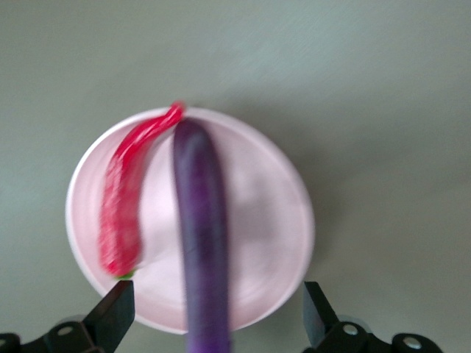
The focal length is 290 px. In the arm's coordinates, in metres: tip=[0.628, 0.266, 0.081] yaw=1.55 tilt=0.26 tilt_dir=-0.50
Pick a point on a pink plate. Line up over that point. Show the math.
Pink plate: pixel (265, 220)
Spot straight below the gripper: (237, 221)
Error right in the image ≈ 0.024 m
Error up in the image ≈ 0.001 m
Image right, in the arm's axes = (cos(yaw), sin(yaw)) = (cos(1.55), sin(1.55)) = (0.021, 1.000)
Image up, in the arm's axes = (-sin(yaw), cos(yaw)) = (-1.000, 0.021)
Move = error right × image right + error up × image up = 0.024 × (0.021, 1.000) + 0.001 × (-1.000, 0.021) = (0.000, 0.024) m
New position = tip + move = (0.628, 0.266) + (0.000, 0.024) = (0.628, 0.290) m
Distance to move = √(0.000² + 0.024²) = 0.024 m
Already lined up (within 0.02 m)? 0.024 ≥ 0.02, so no
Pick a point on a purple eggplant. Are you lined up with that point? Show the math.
Purple eggplant: pixel (199, 220)
Spot straight below the gripper: (237, 221)
Error right in the image ≈ -0.024 m
Error up in the image ≈ 0.015 m
Image right, in the arm's axes = (cos(yaw), sin(yaw)) = (cos(1.55), sin(1.55)) = (0.021, 1.000)
Image up, in the arm's axes = (-sin(yaw), cos(yaw)) = (-1.000, 0.021)
Move = error right × image right + error up × image up = -0.024 × (0.021, 1.000) + 0.015 × (-1.000, 0.021) = (-0.016, -0.024) m
New position = tip + move = (0.628, 0.266) + (-0.016, -0.024) = (0.612, 0.242) m
Distance to move = √((-0.016)² + (-0.024)²) = 0.029 m
Lined up (within 0.02 m)? 0.029 ≥ 0.02, so no
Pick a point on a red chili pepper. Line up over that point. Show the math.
Red chili pepper: pixel (122, 213)
Spot straight below the gripper: (237, 221)
Error right in the image ≈ -0.091 m
Error up in the image ≈ 0.014 m
Image right, in the arm's axes = (cos(yaw), sin(yaw)) = (cos(1.55), sin(1.55)) = (0.021, 1.000)
Image up, in the arm's axes = (-sin(yaw), cos(yaw)) = (-1.000, 0.021)
Move = error right × image right + error up × image up = -0.091 × (0.021, 1.000) + 0.014 × (-1.000, 0.021) = (-0.016, -0.091) m
New position = tip + move = (0.628, 0.266) + (-0.016, -0.091) = (0.612, 0.175) m
Distance to move = √((-0.016)² + (-0.091)²) = 0.092 m
Already lined up (within 0.02 m)? 0.092 ≥ 0.02, so no
